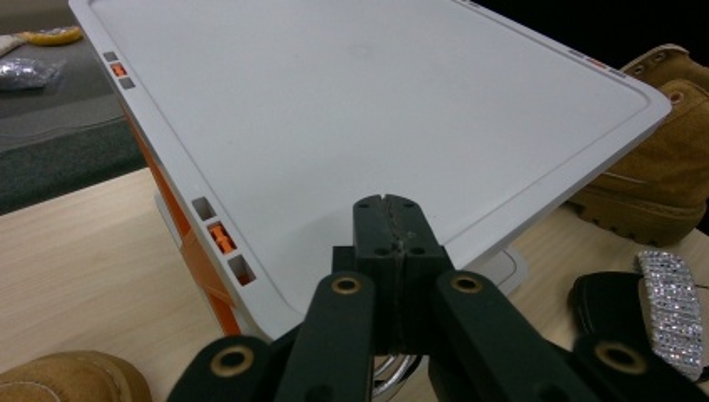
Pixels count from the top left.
Depth reading at the rhinestone strap at x=674, y=302 (cm)? -> 26.9
Depth reading at the surface at x=417, y=139 (cm)? -> 15.6
Depth reading at the surface at x=512, y=190 (cm)? -> 13.9
Depth reading at the surface at x=156, y=384 (cm)? -> 23.3
